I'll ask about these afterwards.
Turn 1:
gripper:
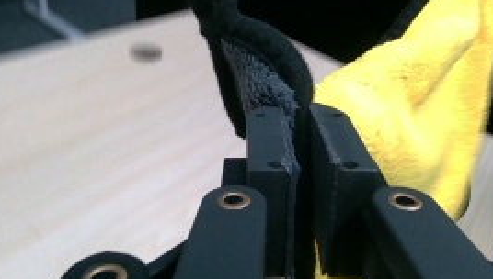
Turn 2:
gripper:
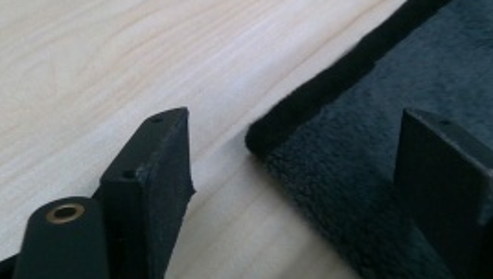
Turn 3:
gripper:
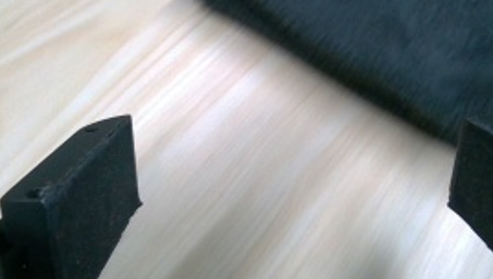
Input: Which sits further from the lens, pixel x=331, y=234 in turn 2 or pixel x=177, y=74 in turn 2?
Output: pixel x=177, y=74 in turn 2
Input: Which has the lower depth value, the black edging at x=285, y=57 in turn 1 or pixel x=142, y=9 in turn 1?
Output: the black edging at x=285, y=57 in turn 1
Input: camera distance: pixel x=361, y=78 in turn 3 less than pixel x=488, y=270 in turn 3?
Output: no
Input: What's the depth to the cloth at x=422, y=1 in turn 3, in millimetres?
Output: 161 mm
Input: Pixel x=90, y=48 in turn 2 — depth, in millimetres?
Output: 140 mm
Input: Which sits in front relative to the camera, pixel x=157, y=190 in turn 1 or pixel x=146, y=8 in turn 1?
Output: pixel x=157, y=190 in turn 1
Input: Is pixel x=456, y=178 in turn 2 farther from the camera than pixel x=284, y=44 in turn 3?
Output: no
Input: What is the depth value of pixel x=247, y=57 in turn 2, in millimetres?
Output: 142 mm
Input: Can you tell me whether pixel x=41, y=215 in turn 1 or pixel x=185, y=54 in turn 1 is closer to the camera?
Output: pixel x=41, y=215 in turn 1
